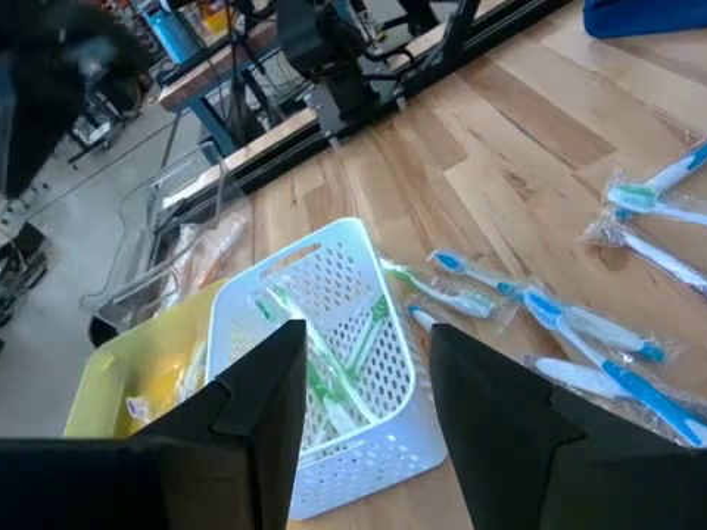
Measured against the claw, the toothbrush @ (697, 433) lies right.
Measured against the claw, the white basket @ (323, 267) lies left.
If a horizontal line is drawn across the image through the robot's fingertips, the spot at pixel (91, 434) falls below it.
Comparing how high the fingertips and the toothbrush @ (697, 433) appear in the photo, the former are higher.
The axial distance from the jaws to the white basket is 29.5 centimeters.
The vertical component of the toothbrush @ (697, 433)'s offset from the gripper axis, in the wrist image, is 10.4 centimeters down.
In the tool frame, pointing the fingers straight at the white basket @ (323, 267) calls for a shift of 1.6 centimeters left and 8.5 centimeters down.
